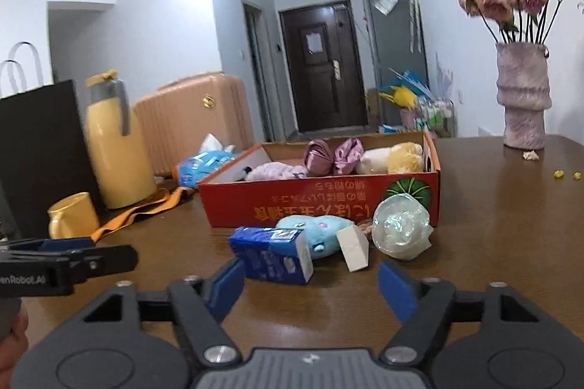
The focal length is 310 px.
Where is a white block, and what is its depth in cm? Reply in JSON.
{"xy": [353, 247], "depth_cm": 30.4}
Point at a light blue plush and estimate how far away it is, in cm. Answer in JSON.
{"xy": [316, 231], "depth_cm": 31.9}
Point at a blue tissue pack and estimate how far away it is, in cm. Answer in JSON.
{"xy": [270, 253], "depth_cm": 28.9}
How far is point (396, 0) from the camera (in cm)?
259.6
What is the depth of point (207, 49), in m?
2.683
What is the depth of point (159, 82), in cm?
288.1
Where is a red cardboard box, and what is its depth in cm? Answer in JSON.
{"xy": [270, 208], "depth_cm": 40.5}
